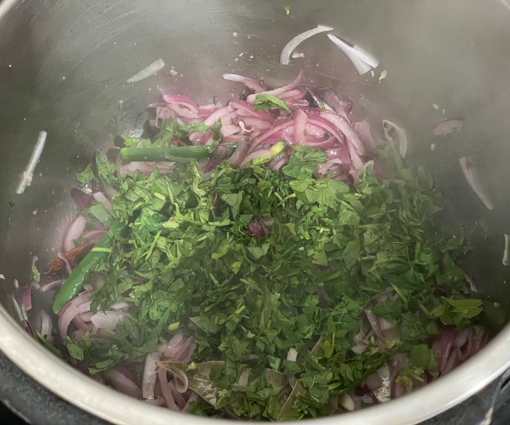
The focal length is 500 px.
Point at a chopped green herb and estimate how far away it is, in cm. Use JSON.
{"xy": [269, 103], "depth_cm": 24.2}
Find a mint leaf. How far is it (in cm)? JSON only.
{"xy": [304, 162], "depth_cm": 23.1}
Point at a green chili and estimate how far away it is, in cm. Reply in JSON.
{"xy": [86, 267], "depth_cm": 21.3}
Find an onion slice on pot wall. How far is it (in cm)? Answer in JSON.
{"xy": [299, 40], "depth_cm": 23.1}
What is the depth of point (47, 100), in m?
0.20
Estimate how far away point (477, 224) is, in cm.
21.0
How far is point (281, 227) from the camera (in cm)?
21.5
